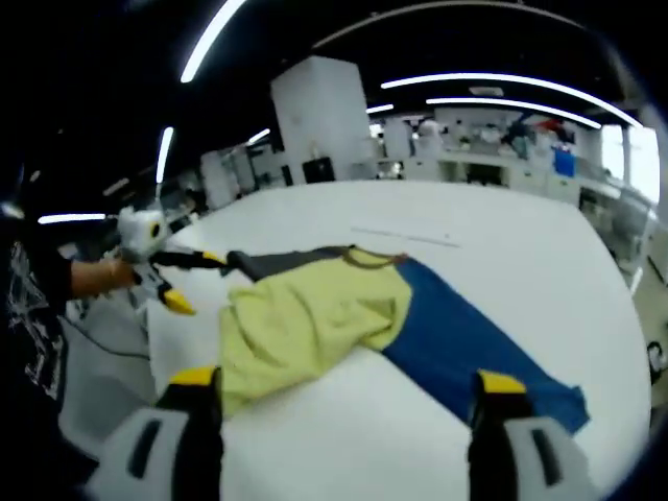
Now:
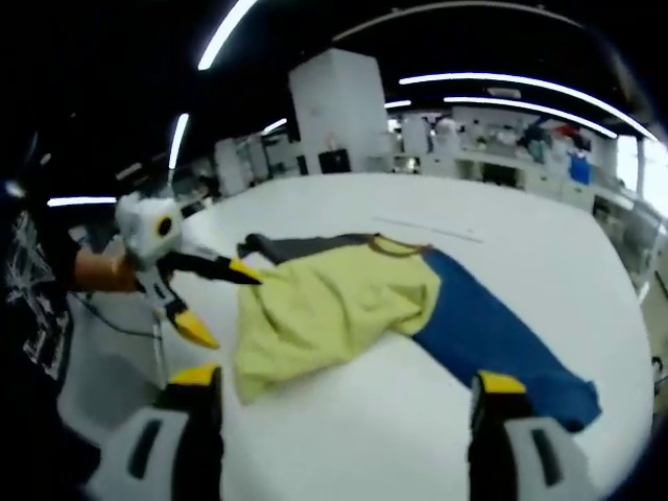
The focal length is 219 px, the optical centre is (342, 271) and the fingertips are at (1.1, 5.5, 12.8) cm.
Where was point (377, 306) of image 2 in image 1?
[346, 322]
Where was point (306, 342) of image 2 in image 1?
[275, 361]
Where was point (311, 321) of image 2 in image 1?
[283, 339]
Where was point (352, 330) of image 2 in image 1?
[321, 347]
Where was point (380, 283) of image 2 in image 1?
[350, 298]
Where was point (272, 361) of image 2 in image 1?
[245, 380]
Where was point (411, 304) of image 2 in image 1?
[381, 318]
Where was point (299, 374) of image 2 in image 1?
[270, 391]
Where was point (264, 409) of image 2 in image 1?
[242, 425]
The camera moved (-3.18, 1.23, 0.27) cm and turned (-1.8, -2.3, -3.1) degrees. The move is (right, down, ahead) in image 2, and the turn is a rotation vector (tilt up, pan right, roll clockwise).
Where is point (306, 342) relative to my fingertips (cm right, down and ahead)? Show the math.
Match in image 1: (275, 361)
Lens distortion: too large to triangulate
Depth ≈ 24.8 cm
Right of the camera ≈ -4.3 cm
Down from the camera ≈ 8.5 cm
From the fingertips = (right, down, depth) - fingertips = (-4.3, 8.5, 24.8) - (1.1, 5.5, 12.8) = (-5.4, 3.0, 12.0) cm
Between the fingers? no
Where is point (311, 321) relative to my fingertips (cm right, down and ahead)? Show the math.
Match in image 1: (283, 339)
Lens distortion: too large to triangulate
Depth ≈ 29.0 cm
Right of the camera ≈ -4.2 cm
Down from the camera ≈ 6.9 cm
From the fingertips = (right, down, depth) - fingertips = (-4.2, 6.9, 29.0) - (1.1, 5.5, 12.8) = (-5.3, 1.4, 16.2) cm
Between the fingers? no
